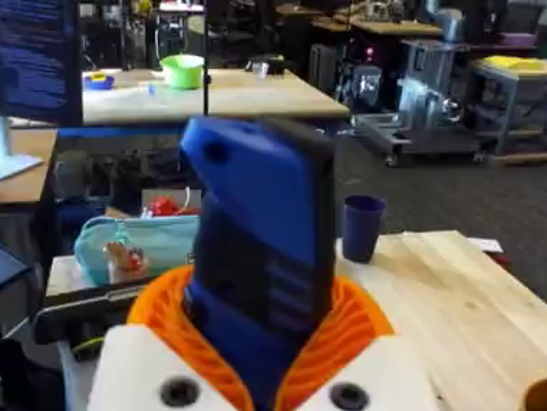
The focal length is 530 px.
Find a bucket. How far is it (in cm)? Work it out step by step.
Pixel: (181, 65)
Endpoints: (164, 71), (201, 71)
Size in pixels = 201 - 164 = 37 px
Actual size ≈ 18.3 cm
Depth = focal length · actual size / size in pixels = 530 · 18.3 / 37 = 262.1 cm
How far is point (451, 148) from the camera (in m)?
4.275
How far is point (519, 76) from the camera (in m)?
4.180
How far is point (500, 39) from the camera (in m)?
4.695
